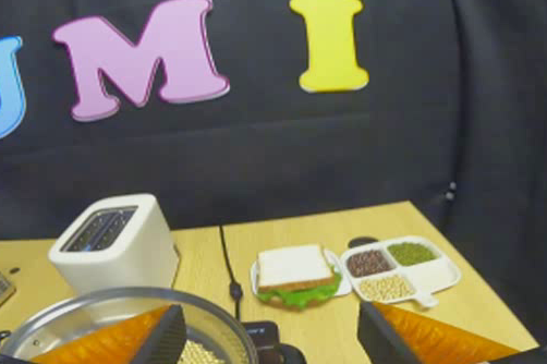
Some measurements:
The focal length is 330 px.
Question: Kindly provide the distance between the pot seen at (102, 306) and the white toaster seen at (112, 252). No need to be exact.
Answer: 8cm

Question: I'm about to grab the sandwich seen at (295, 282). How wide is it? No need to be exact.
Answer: 10cm

